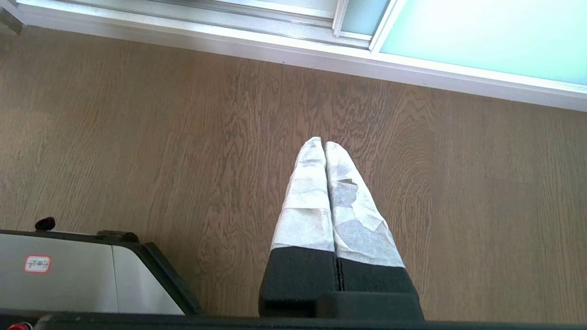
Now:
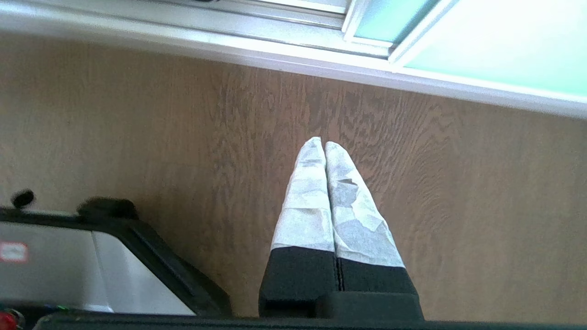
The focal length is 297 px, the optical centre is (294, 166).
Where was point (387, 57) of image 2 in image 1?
[368, 48]
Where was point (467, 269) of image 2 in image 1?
[453, 231]
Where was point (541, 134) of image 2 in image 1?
[499, 115]
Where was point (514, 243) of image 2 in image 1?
[491, 207]
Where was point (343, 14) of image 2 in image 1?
[332, 18]
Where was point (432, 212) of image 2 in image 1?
[416, 179]
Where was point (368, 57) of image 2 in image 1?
[353, 48]
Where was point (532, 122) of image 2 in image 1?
[490, 105]
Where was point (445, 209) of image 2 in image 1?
[427, 176]
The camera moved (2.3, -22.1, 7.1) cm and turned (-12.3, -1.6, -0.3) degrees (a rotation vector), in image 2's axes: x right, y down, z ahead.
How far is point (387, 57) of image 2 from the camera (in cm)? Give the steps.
Match in image 1: (368, 48)
Lens distortion: small
Without the rotation = (368, 48) rotated by (12.3, 1.6, 0.3) degrees = (387, -35)
Disparity in y = -35 - 57 = -92 px
Pixels from centre = -35 - 166 = -201 px
Depth = (focal length * move down - pixels from centre * move ahead) / disparity = (297 * (-22.1) - (-201) * 7.1) / (-92) = (-6563.7 - (-1427.1)) / (-92) = -5136.6 / (-92) = 55.8 cm
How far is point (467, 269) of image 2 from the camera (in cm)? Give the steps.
Match in image 1: (453, 231)
Lens distortion: small
Without the rotation = (453, 231) rotated by (12.3, 1.6, 0.3) degrees = (460, 168)
Disparity in y = 168 - 269 = -101 px
Pixels from centre = 168 - 166 = 2 px
Depth = (focal length * move down - pixels from centre * move ahead) / disparity = (297 * (-22.1) - 2 * 7.1) / (-101) = (-6563.7 - 14.2) / (-101) = -6577.9 / (-101) = 65.1 cm
